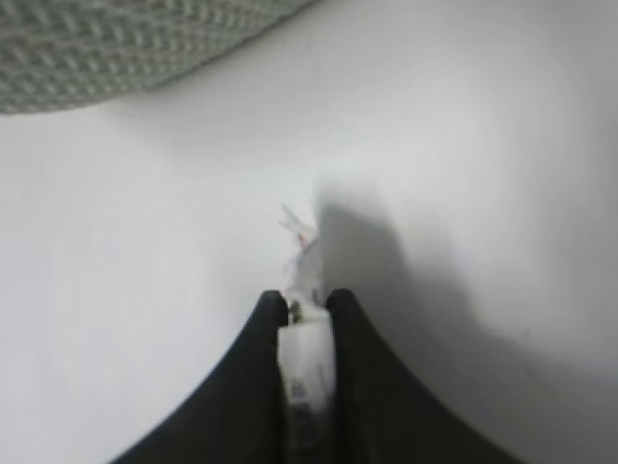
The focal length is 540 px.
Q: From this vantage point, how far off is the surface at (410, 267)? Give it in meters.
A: Approximately 0.111 m.
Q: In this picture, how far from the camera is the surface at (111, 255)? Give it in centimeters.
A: Estimated at 14.0 cm.
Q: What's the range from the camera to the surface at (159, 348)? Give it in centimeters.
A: That's 13.6 cm.
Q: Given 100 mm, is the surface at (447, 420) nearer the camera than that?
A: yep
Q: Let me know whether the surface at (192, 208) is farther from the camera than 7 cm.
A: yep
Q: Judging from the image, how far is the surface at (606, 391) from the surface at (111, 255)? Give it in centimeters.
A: About 11.5 cm apart.
